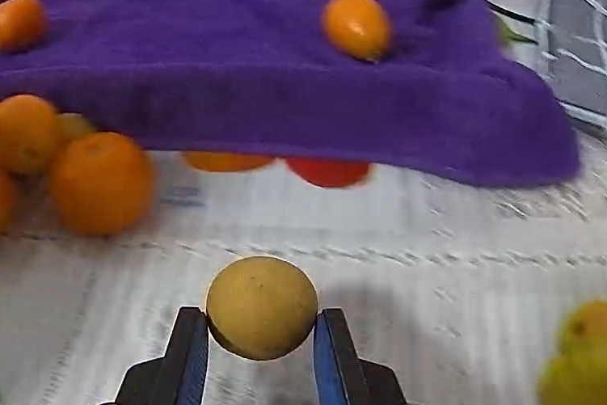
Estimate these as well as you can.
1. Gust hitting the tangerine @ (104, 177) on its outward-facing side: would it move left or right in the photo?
Right
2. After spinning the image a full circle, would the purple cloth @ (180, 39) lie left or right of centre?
Left
